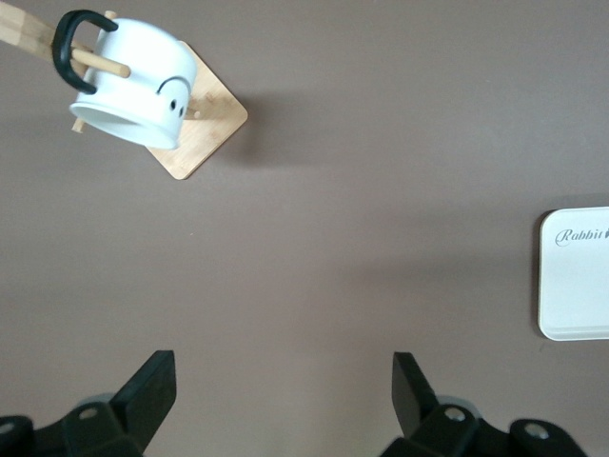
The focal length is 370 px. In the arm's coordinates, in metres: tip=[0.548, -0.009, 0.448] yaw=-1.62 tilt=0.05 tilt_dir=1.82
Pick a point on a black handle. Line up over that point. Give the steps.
Black handle: pixel (70, 21)
Going straight down, the gripper lands at: (313, 242)
Gap right in the image ≈ -0.160 m
Gap up in the image ≈ 0.204 m
Image right, in the arm's axes = (cos(yaw), sin(yaw)) = (cos(-1.62), sin(-1.62)) = (-0.049, -0.999)
Image up, in the arm's axes = (-sin(yaw), cos(yaw)) = (0.999, -0.049)
Move = gap right × image right + gap up × image up = -0.160 × (-0.049, -0.999) + 0.204 × (0.999, -0.049) = (0.212, 0.150) m
Target = tip + move = (0.548, -0.009) + (0.212, 0.150) = (0.760, 0.141) m
Length of the move = √(0.212² + 0.150²) = 0.260 m
Lined up before the move (within 0.02 m)? 0.260 ≥ 0.02, so no
